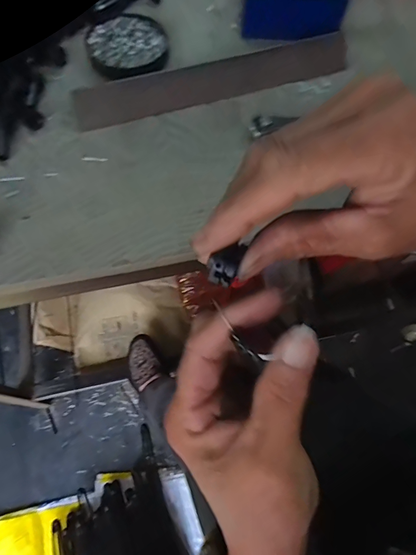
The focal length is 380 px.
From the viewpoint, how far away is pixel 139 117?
1.251ft

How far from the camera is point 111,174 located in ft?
1.142

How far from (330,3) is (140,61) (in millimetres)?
210

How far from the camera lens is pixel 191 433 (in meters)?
0.161

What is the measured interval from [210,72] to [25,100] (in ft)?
0.621

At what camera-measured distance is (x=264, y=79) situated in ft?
1.327

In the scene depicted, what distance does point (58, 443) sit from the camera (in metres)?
1.005

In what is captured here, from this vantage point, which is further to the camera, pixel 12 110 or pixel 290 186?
pixel 12 110

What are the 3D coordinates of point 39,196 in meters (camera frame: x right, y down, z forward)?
(-0.149, -0.071, 0.336)

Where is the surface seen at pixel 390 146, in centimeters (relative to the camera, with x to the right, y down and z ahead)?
(5.5, -4.0, 11.5)

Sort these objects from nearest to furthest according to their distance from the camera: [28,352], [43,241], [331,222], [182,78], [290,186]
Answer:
[290,186]
[331,222]
[43,241]
[182,78]
[28,352]

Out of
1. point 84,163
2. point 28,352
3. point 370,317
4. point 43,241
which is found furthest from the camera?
point 370,317

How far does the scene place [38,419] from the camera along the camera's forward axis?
1.031 meters

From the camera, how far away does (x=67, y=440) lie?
39.56 inches

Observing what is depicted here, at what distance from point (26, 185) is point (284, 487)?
1.039 ft

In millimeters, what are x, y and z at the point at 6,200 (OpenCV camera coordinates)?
(-176, -67, 331)

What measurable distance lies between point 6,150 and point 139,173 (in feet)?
0.408

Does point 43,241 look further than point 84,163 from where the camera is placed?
No

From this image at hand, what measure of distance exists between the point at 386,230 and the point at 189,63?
35.3 centimetres

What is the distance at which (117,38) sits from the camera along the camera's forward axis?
1.353 feet

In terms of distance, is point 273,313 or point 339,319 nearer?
point 273,313

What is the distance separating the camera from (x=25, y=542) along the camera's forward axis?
35.70 inches

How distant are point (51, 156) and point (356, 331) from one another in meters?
0.978
